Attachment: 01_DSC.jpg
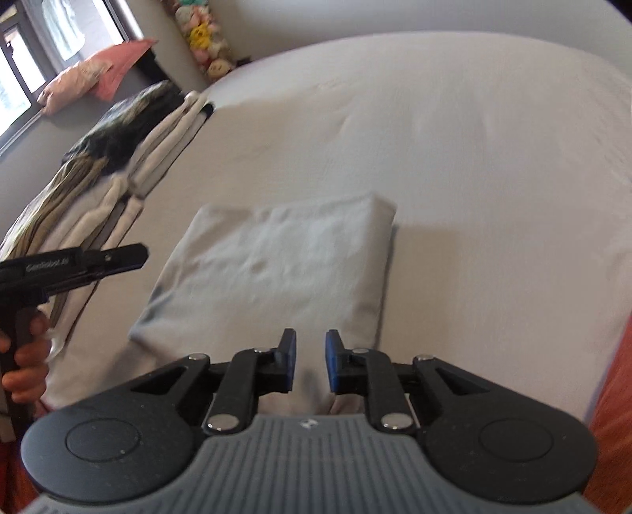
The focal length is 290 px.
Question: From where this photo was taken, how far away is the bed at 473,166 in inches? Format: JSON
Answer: {"value_in": 12.1}

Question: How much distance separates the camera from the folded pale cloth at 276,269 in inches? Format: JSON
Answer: {"value_in": 10.0}

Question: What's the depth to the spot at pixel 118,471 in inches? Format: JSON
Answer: {"value_in": 1.4}

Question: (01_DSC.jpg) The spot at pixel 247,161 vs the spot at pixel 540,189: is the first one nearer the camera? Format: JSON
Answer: {"value": false}

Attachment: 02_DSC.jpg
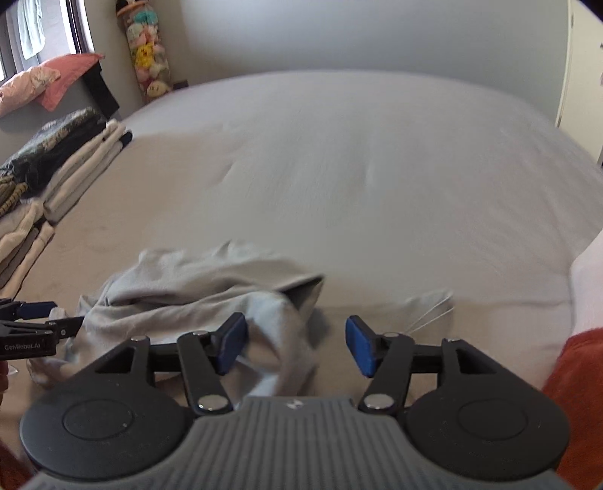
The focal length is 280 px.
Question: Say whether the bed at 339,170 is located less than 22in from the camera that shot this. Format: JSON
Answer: {"value": true}

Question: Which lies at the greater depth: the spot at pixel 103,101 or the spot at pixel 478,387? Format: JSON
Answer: {"value": "spot at pixel 103,101"}

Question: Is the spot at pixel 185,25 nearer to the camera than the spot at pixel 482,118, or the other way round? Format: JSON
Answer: {"value": "spot at pixel 482,118"}

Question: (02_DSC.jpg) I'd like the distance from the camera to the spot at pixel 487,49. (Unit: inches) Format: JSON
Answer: {"value_in": 44.4}

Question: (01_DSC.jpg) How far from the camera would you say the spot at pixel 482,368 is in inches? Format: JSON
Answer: {"value_in": 7.3}

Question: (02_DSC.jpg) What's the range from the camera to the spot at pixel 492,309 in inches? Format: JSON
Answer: {"value_in": 9.4}

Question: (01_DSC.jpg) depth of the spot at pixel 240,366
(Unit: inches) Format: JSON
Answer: {"value_in": 3.3}

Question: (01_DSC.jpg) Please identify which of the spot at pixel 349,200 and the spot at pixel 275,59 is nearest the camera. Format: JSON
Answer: {"value": "spot at pixel 349,200"}

